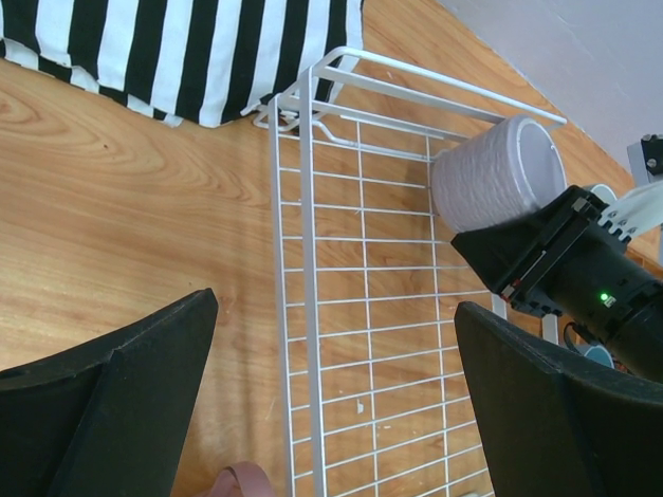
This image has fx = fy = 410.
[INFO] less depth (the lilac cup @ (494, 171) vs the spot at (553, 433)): The spot at (553, 433)
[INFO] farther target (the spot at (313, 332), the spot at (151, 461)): The spot at (313, 332)
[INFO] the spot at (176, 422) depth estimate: 11.6 cm
